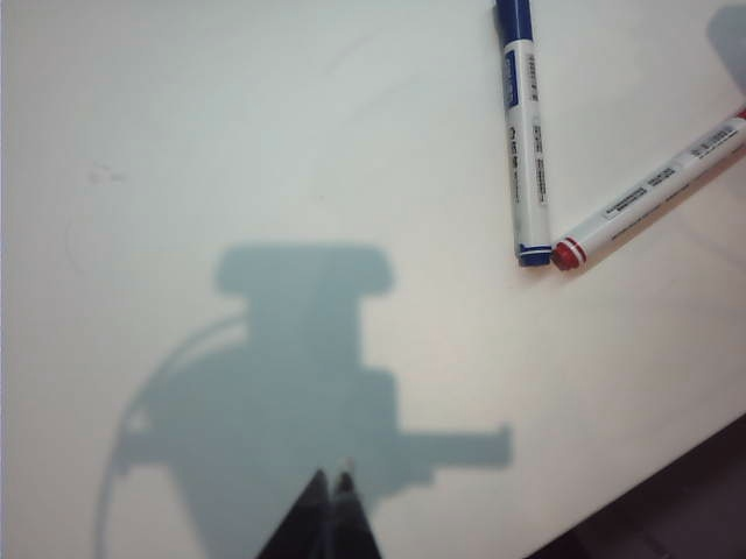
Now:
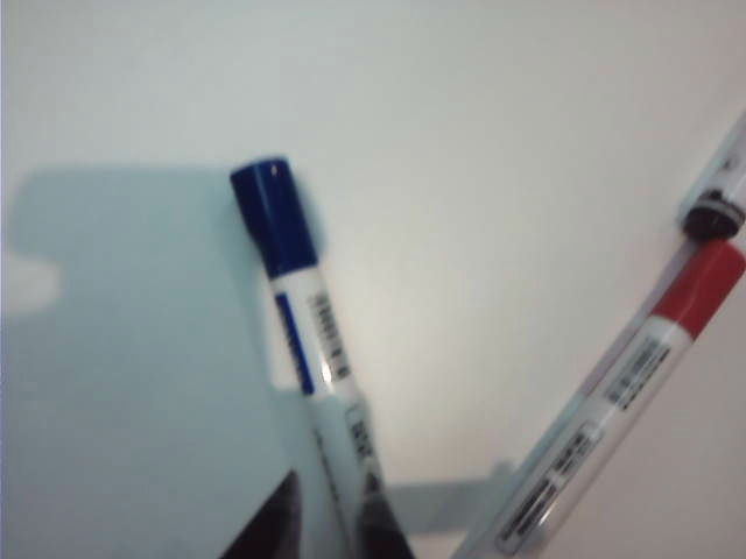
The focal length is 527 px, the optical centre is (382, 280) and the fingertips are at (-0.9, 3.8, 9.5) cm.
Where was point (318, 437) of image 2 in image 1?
[513, 131]
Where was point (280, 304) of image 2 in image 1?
[508, 57]
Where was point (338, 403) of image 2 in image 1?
[530, 112]
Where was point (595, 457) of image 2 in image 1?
[675, 180]
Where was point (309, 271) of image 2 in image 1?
[529, 41]
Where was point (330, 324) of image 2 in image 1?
[533, 71]
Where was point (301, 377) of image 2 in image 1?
[510, 98]
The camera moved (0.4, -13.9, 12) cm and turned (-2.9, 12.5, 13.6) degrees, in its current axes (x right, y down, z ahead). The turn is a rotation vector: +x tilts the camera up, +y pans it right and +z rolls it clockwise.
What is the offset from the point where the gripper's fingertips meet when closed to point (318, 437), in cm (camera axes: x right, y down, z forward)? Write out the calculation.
In image 1: (513, 131)
Lens distortion: small
Without the rotation = (513, 131) rotated by (2.9, -12.5, -13.6) degrees = (356, 92)
Shift in y = 92 - 437 = -345 px
Pixels from centre = 92 - 280 = -188 px
Depth = (focal length · move down - pixels from centre · move ahead) / shift = (527 · (-13.9) - (-188) · 12) / (-345) = (-7325.3 - (-2256)) / (-345) = -5069.3 / (-345) = 14.7 cm
Right of the camera = (x - centre x) · depth / focal length = (318 - 382) · 14.7 / 527 = -1.8 cm
Down from the camera = (y - centre y) · depth / focal length = (437 - 280) · 14.7 / 527 = 4.4 cm
Offset = (right, down, depth) - fingertips = (-1.8, 4.4, 14.7) - (-0.9, 3.8, 9.5) = (-0.9, 0.6, 5.2) cm
If I closed now, would that point be between the fingertips? no
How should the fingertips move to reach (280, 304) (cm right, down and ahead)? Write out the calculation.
In image 1: (508, 57)
Lens distortion: small
Without the rotation = (508, 57) rotated by (2.9, -12.5, -13.6) degrees = (334, 19)
Shift in y = 19 - 304 = -285 px
Pixels from centre = 19 - 280 = -261 px
Depth = (focal length · move down - pixels from centre · move ahead) / shift = (527 · (-13.9) - (-261) · 12) / (-285) = (-7325.3 - (-3132)) / (-285) = -4193.3 / (-285) = 14.7 cm
Right of the camera = (x - centre x) · depth / focal length = (280 - 382) · 14.7 / 527 = -2.8 cm
Down from the camera = (y - centre y) · depth / focal length = (304 - 280) · 14.7 / 527 = 0.7 cm
Offset = (right, down, depth) - fingertips = (-2.8, 0.7, 14.7) - (-0.9, 3.8, 9.5) = (-1.9, -3.1, 5.2) cm
If I closed now, would that point be between the fingertips? no
